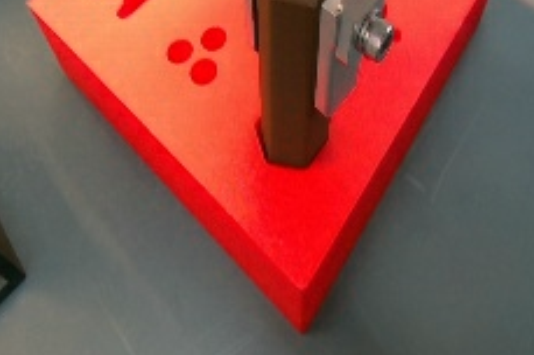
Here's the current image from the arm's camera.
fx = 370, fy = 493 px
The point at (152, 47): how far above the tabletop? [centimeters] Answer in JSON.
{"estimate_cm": 4.9}
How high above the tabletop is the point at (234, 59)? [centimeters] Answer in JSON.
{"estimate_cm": 4.8}
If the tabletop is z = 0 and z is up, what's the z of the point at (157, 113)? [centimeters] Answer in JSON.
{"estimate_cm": 4.9}
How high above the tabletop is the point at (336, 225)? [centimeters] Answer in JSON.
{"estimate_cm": 4.7}
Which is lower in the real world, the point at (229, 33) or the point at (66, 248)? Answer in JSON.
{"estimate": "point at (66, 248)"}
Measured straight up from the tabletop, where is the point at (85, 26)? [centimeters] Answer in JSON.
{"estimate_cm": 4.9}
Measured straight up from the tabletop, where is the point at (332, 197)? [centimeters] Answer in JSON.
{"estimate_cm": 4.7}
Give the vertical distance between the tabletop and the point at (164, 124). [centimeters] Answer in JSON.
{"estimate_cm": 4.9}
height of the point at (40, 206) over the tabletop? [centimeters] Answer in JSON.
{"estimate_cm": 0.0}
